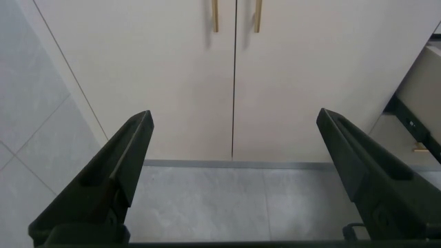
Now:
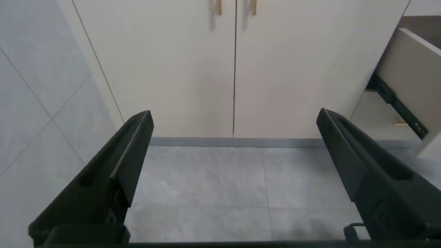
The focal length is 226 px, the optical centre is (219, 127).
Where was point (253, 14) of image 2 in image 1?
[256, 31]
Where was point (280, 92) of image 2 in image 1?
[286, 115]
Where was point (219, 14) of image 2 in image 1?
[216, 31]
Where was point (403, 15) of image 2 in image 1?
[434, 33]
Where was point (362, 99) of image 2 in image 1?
[378, 122]
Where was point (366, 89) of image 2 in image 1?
[384, 112]
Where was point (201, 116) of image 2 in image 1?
[196, 140]
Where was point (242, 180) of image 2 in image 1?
[242, 209]
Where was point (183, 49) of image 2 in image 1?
[174, 69]
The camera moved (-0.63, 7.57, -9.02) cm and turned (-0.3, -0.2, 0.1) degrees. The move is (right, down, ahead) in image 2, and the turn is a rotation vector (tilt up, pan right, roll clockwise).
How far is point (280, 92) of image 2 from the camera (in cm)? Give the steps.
Same point in image 1: (286, 115)
Lens distortion: small
Corrected for the turn = (286, 115) rotated by (0.3, 0.2, -0.1) degrees = (287, 114)
Parallax in y = 114 - 92 = 22 px
Pixels from centre = 114 - 127 = -13 px
Depth = (focal length × move down - pixels from centre × move ahead) / parallax = (226 × 7.57 - (-13) × (-9.02)) / 22 = (1710.82 - 117.26) / 22 = 1593.56 / 22 = 72.4 cm
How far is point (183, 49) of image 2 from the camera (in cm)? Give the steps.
Same point in image 1: (174, 69)
Lens distortion: small
Corrected for the turn = (174, 69) rotated by (0.3, 0.2, -0.1) degrees = (175, 68)
Parallax in y = 68 - 49 = 19 px
Pixels from centre = 68 - 127 = -59 px
Depth = (focal length × move down - pixels from centre × move ahead) / parallax = (226 × 7.57 - (-59) × (-9.02)) / 19 = (1710.82 - 532.18) / 19 = 1178.64 / 19 = 62.0 cm
